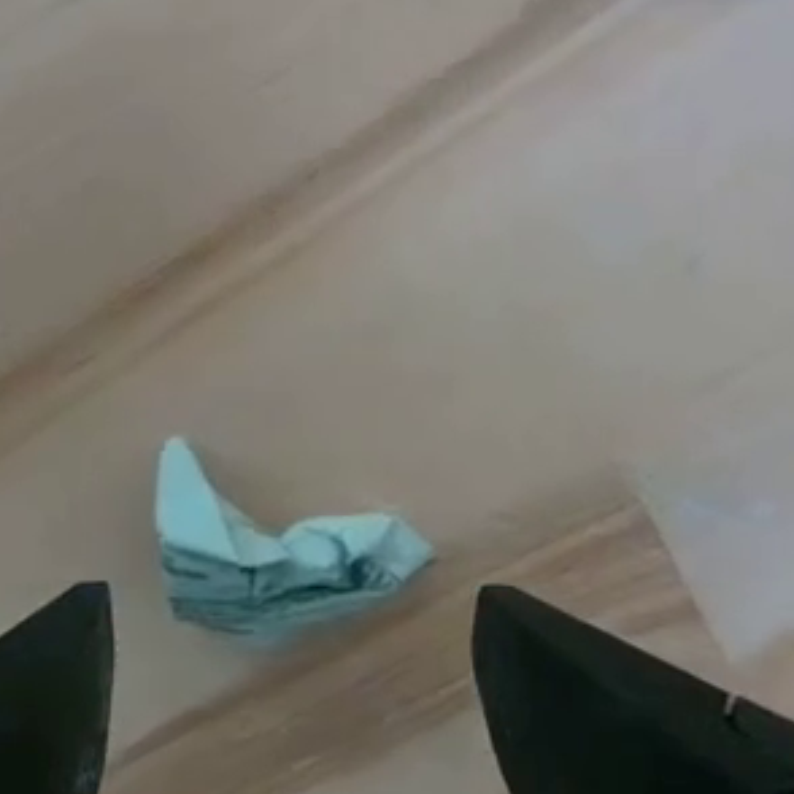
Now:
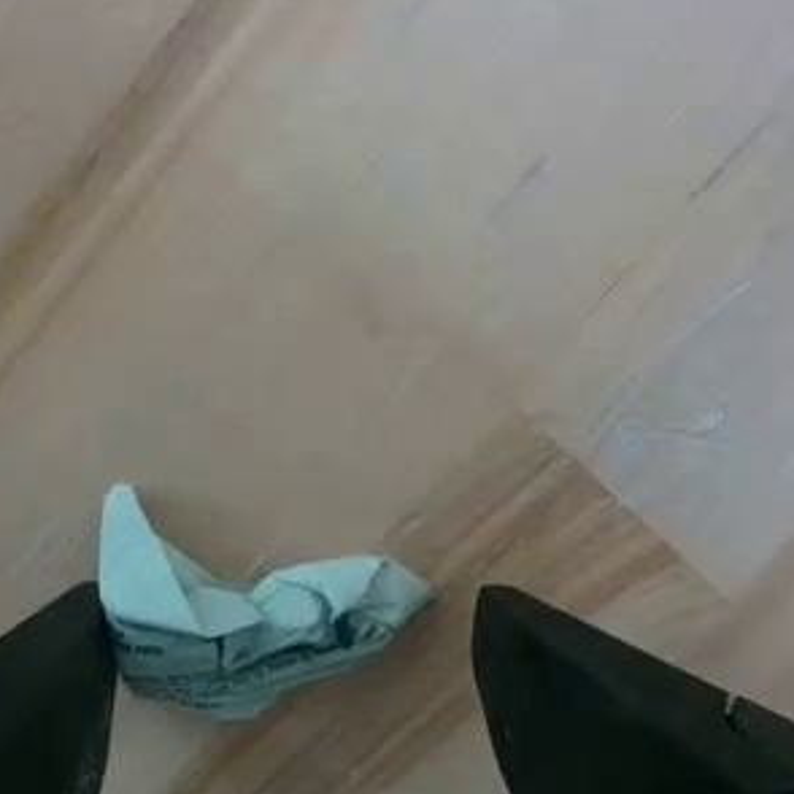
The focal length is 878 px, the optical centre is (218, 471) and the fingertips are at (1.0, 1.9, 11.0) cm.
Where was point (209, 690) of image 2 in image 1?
[240, 616]
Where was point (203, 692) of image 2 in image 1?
[235, 618]
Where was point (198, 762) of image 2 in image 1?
[225, 679]
